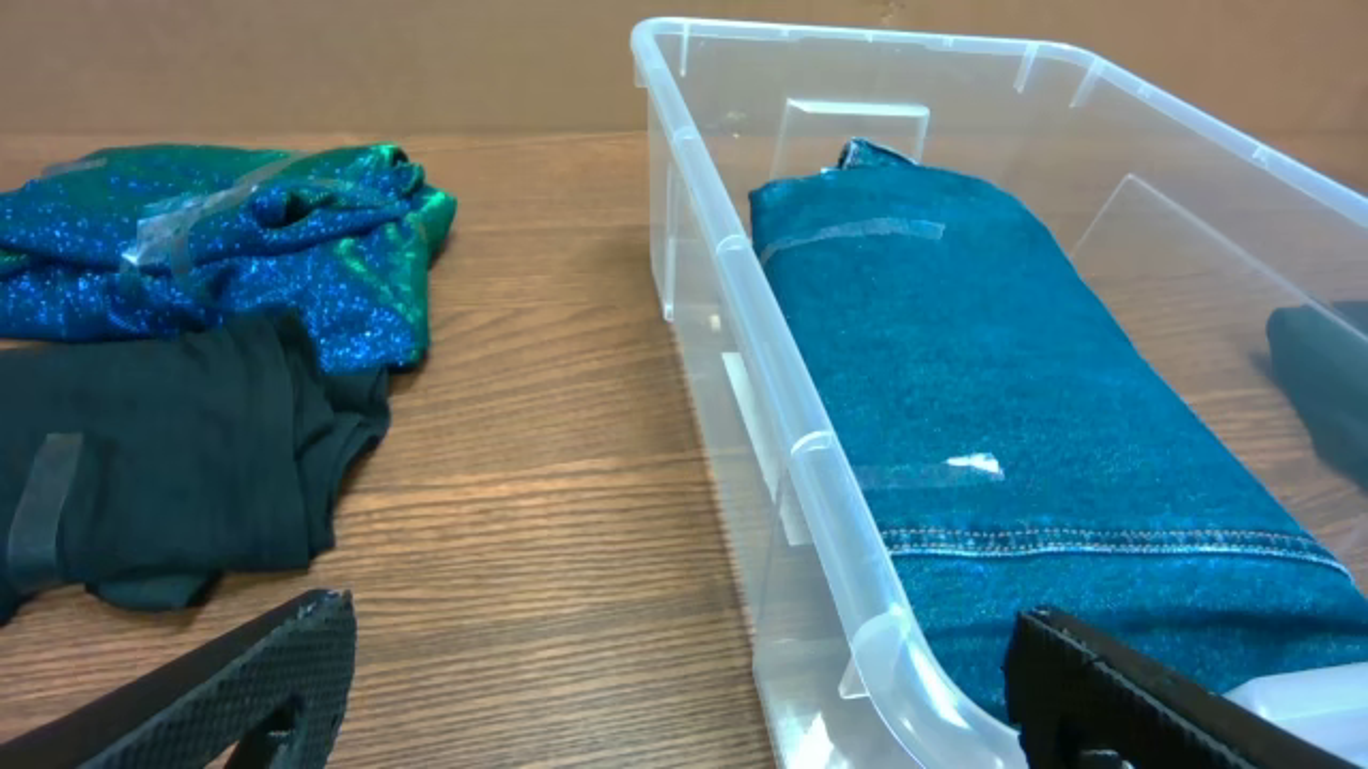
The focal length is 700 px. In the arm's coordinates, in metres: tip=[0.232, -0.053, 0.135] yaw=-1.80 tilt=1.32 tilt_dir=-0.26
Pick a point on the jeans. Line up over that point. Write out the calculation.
Jeans: pixel (1005, 406)
Spot straight below the gripper: below the picture
Error right in the picture ≈ 0.137 m
Error up in the picture ≈ 0.153 m
Picture right, in the arm's axes = (cos(yaw), sin(yaw)) = (cos(-1.80), sin(-1.80)) = (-0.227, -0.974)
Picture up, in the arm's axes = (-sin(yaw), cos(yaw)) = (0.974, -0.227)
Move = error right × picture right + error up × picture up = 0.137 × (-0.227, -0.974) + 0.153 × (0.974, -0.227) = (0.118, -0.168) m
Target = tip + move = (0.232, -0.053) + (0.118, -0.168) = (0.350, -0.221) m
Length of the move = √(0.118² + (-0.168)²) = 0.205 m
Lined up to begin with (within 0.02 m)? 0.205 ≥ 0.02, so no
